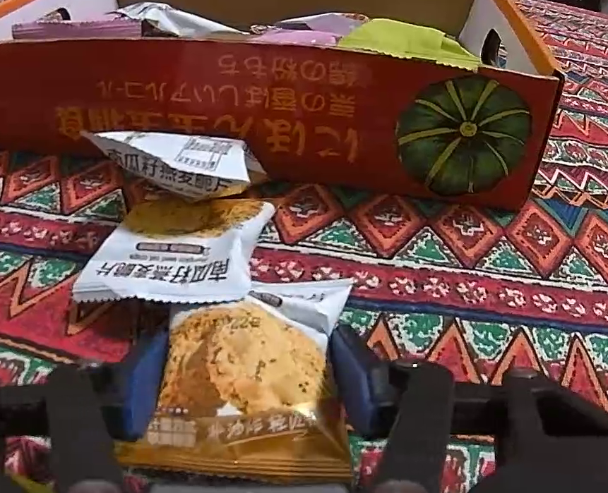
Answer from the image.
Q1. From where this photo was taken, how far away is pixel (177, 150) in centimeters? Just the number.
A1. 18.3

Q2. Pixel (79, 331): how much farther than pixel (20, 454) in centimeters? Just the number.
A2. 4.3

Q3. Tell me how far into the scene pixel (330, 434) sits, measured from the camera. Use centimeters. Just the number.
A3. 11.6

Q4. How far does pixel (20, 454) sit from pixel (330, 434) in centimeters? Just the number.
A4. 9.1

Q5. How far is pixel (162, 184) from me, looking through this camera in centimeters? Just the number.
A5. 18.5

